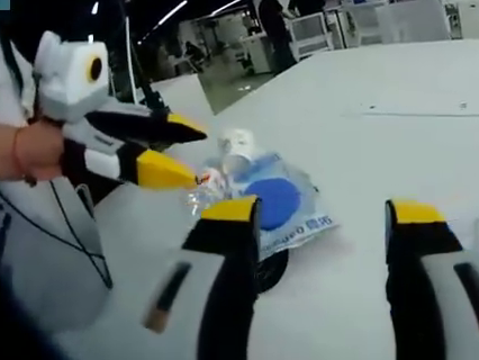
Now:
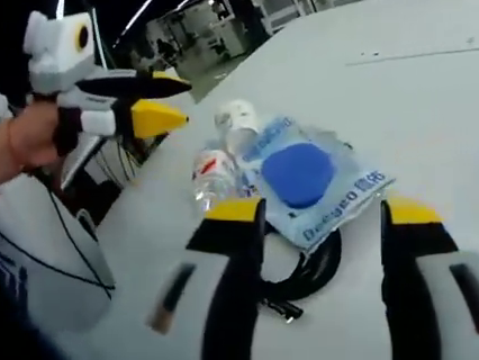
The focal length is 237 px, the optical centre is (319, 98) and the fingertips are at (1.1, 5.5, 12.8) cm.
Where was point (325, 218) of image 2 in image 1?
[276, 242]
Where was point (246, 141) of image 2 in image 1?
[239, 166]
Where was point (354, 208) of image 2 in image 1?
[299, 240]
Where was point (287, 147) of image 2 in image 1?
[269, 179]
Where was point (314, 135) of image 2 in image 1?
[293, 174]
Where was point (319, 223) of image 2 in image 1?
[271, 244]
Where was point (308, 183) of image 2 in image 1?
[275, 212]
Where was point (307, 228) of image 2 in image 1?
[264, 245]
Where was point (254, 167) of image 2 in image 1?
[240, 188]
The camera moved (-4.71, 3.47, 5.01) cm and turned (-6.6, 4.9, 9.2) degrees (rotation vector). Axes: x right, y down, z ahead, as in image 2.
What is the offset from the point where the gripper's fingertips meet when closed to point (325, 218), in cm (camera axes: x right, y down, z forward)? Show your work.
In image 1: (276, 242)
Lens distortion: too large to triangulate
Estimated depth ≈ 17.8 cm
Right of the camera ≈ 0.5 cm
Down from the camera ≈ 10.0 cm
Offset = (right, down, depth) - fingertips = (0.5, 10.0, 17.8) - (1.1, 5.5, 12.8) = (-0.6, 4.5, 5.0) cm
Would closing now pinch that exact spot? no
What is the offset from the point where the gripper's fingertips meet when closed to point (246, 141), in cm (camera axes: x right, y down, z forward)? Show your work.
In image 1: (239, 166)
Lens distortion: too large to triangulate
Estimated depth ≈ 32.9 cm
Right of the camera ≈ -10.5 cm
Down from the camera ≈ 6.2 cm
Offset = (right, down, depth) - fingertips = (-10.5, 6.2, 32.9) - (1.1, 5.5, 12.8) = (-11.6, 0.7, 20.1) cm
Would closing now pinch that exact spot? no
